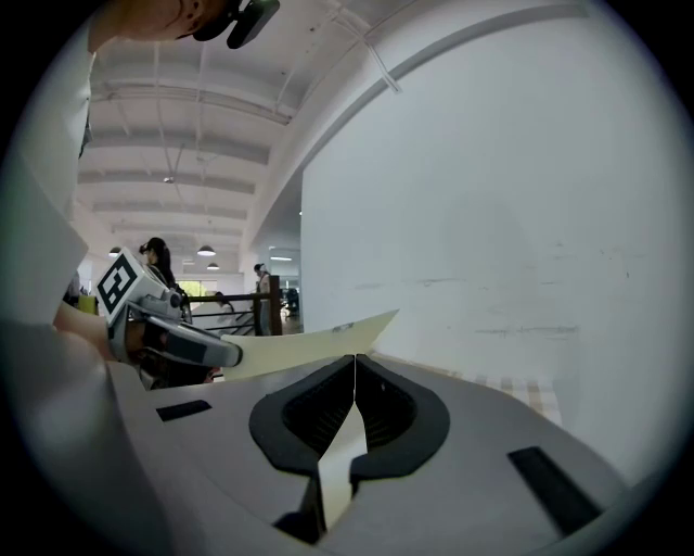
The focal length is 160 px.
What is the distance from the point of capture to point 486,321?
1.150 ft

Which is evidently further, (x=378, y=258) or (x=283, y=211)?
(x=283, y=211)

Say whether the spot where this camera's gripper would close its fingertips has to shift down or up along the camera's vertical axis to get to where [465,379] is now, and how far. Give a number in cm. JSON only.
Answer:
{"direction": "down", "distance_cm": 24.7}

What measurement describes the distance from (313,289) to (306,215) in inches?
22.93

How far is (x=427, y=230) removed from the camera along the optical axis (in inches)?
19.28

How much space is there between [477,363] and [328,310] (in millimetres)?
751

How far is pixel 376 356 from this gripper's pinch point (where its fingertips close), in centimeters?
58.1

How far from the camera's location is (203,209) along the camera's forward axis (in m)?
3.65

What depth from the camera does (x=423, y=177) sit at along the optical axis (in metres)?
0.49

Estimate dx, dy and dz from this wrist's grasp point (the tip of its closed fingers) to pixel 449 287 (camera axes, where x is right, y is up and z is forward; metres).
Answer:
(0.300, 0.018, 0.331)

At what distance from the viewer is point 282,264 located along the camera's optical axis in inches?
168.93

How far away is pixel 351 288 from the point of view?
77.2 centimetres

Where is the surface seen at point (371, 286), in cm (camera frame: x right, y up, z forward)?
(9.1, -4.5, 67.8)

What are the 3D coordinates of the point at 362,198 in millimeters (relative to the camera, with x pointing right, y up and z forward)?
(62, 362, 724)

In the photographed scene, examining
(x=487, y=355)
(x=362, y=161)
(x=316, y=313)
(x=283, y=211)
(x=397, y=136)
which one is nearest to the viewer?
(x=487, y=355)

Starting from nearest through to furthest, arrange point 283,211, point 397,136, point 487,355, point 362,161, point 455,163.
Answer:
1. point 487,355
2. point 455,163
3. point 397,136
4. point 362,161
5. point 283,211

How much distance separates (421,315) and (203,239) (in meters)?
6.29

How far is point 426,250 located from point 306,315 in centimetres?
94.5

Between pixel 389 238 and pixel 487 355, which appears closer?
pixel 487 355

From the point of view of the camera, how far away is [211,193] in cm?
316.7

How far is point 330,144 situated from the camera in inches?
38.51

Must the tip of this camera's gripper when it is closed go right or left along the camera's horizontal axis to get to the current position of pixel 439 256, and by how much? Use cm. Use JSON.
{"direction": "right", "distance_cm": 28.2}

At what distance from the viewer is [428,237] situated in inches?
19.20

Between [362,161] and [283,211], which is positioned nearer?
[362,161]

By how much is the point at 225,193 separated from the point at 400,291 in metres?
4.88

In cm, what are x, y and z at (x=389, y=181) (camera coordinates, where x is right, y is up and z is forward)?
(16.4, 38.1, 60.5)

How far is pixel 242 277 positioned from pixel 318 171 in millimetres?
4607
